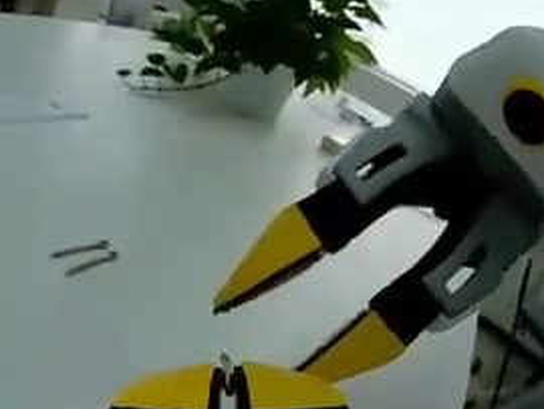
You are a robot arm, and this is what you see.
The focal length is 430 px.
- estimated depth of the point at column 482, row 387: 64 in.
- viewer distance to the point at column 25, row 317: 9 in.
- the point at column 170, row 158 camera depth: 21 in.
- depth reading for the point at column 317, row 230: 6 in.
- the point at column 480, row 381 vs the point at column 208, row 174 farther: The point at column 480, row 381.
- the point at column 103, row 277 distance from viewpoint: 12 in.
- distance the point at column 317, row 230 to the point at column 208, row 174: 16 in.
